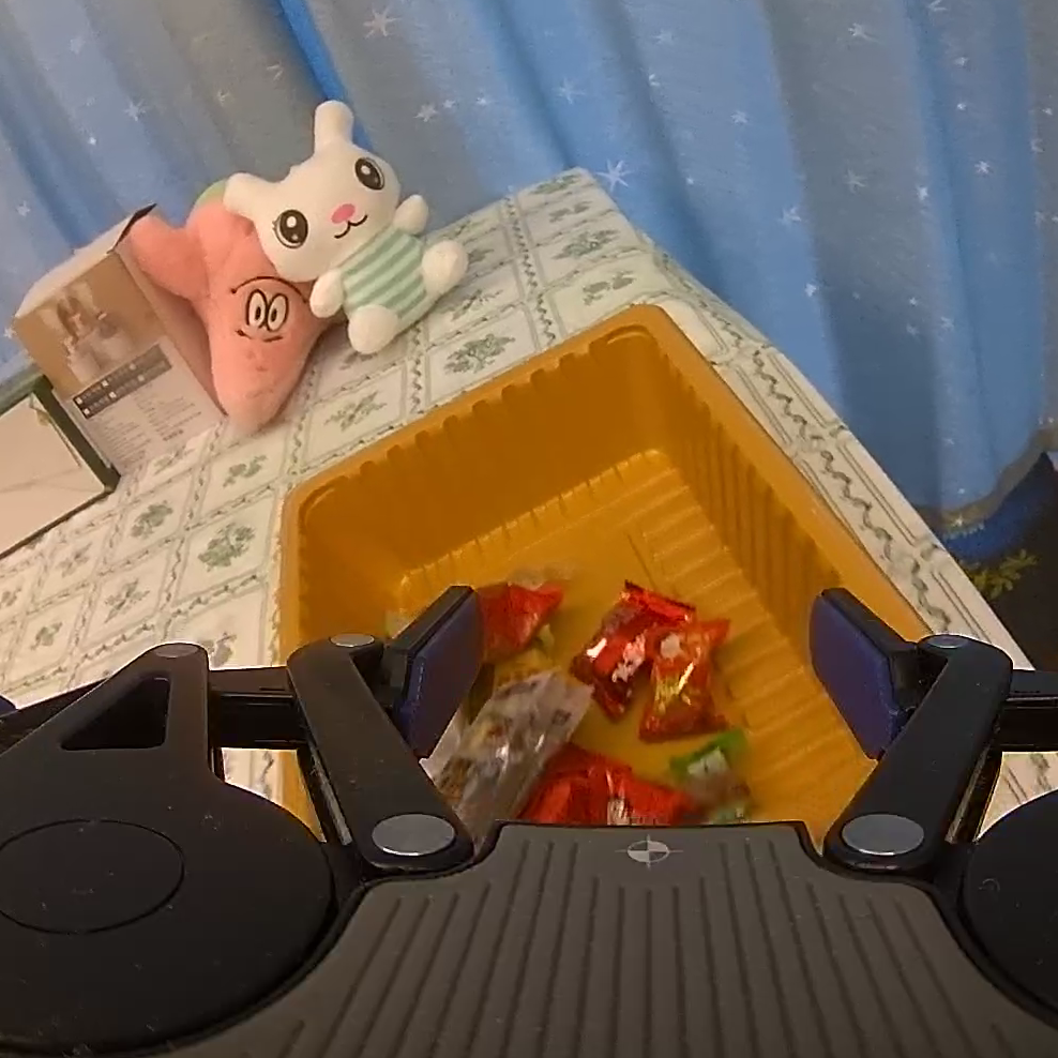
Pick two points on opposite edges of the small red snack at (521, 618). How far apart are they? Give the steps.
True size: about 2.8 cm
Opposite edges: (518, 584), (524, 648)
Size in the image = sqrt((524 - 518)^2 + (648 - 584)^2) = 64 px
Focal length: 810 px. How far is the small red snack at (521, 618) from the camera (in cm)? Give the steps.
Distance = focal length * true size / size in the image = 810 * 2.8 / 64 = 35.4 cm
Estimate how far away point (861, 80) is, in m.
0.76
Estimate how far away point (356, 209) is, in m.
0.57
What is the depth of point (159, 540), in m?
0.52
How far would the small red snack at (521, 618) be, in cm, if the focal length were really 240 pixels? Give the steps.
Distance = focal length * true size / size in the image = 240 * 2.8 / 64 = 10.5 cm
